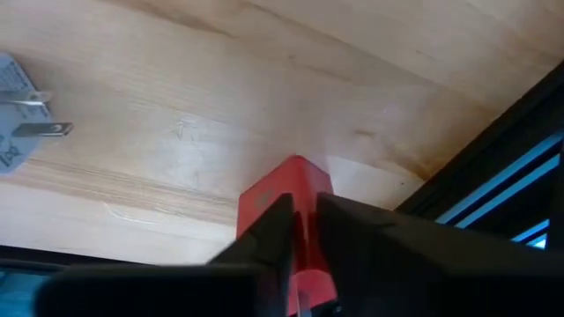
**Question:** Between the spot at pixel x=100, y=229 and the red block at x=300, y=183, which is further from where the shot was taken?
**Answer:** The spot at pixel x=100, y=229 is more distant.

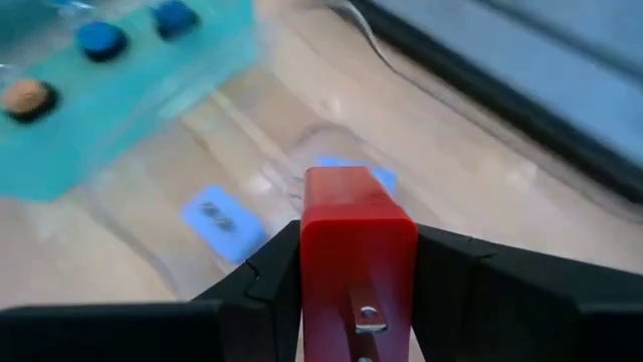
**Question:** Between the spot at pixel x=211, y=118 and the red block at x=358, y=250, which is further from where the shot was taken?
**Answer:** The spot at pixel x=211, y=118 is more distant.

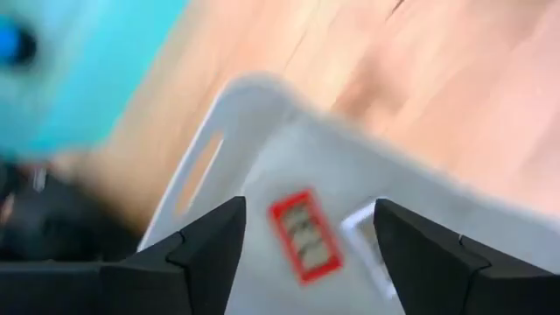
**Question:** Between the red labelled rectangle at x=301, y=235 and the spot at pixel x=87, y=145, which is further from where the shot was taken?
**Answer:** The spot at pixel x=87, y=145 is more distant.

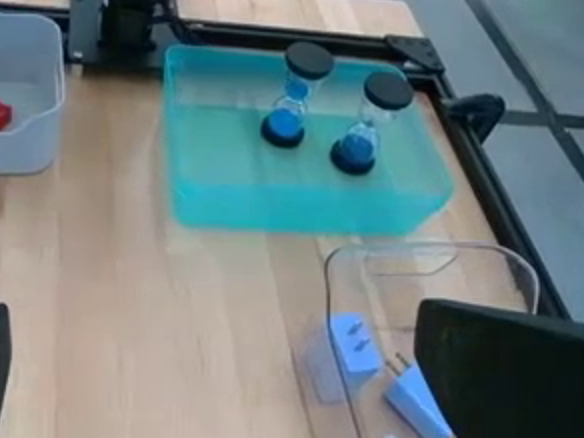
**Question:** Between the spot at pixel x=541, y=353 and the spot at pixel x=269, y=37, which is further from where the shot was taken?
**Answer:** The spot at pixel x=269, y=37 is more distant.

